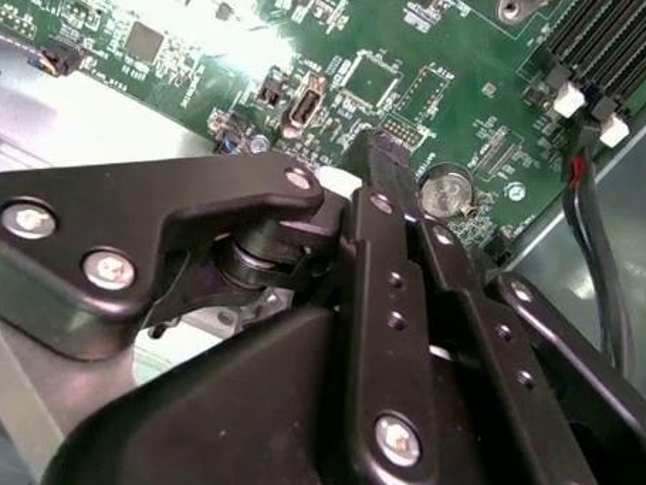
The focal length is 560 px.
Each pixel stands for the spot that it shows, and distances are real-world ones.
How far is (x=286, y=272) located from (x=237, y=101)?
105mm

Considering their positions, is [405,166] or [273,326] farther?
[405,166]

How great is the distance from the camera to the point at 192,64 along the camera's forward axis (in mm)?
193

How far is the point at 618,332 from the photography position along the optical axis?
0.497 ft

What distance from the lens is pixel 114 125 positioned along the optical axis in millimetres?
210

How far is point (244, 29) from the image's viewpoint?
18.6 cm

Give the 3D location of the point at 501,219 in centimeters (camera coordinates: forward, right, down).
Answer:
(22.5, 7.2, -1.0)

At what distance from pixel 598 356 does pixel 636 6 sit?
12.5 centimetres

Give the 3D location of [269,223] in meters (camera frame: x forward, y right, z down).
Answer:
(0.110, -0.010, -0.004)

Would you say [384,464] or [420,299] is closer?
[384,464]

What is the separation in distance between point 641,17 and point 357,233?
0.138m

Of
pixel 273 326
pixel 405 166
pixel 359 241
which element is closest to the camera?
pixel 273 326

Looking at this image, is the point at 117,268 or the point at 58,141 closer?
the point at 117,268

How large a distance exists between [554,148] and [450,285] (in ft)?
0.394

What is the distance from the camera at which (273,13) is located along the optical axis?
0.599ft

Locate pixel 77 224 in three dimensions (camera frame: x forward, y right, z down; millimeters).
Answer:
(78, -34, -3)

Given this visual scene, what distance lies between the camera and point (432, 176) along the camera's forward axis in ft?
0.695

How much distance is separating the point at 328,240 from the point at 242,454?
59 millimetres

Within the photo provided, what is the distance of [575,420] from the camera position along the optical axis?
107 mm

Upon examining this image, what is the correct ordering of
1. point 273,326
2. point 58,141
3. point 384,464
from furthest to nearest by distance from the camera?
1. point 58,141
2. point 273,326
3. point 384,464

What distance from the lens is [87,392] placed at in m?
0.072

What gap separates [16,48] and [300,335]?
0.561ft

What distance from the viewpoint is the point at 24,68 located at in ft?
0.661
